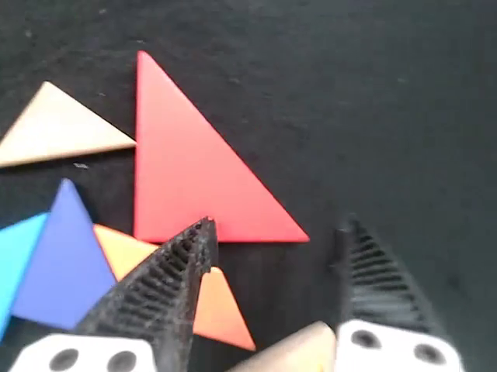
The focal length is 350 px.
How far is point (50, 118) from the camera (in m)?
0.129
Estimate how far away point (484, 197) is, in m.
0.189
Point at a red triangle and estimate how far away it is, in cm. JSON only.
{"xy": [186, 187], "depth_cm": 14.3}
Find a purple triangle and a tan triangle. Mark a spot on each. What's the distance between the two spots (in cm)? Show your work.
Purple triangle: at (59, 264), depth ≈ 12.8 cm
Tan triangle: at (59, 128), depth ≈ 13.0 cm
Offset in the image plane ≈ 5.0 cm
Depth offset = 13.0 - 12.8 = 0.2 cm
Distance = sqrt(offset in the image plane^2 + depth offset^2) = sqrt(5.0^2 + 0.2^2) = 5.0 cm
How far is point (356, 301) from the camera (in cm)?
8.7
